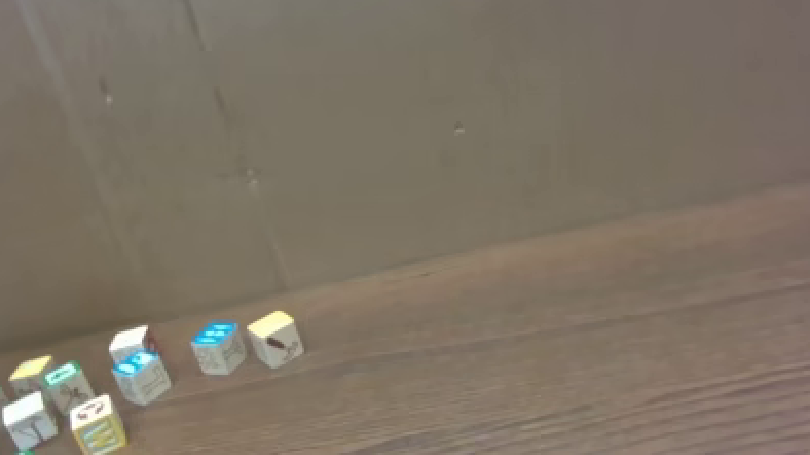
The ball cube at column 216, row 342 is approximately 3.9 cm in width.
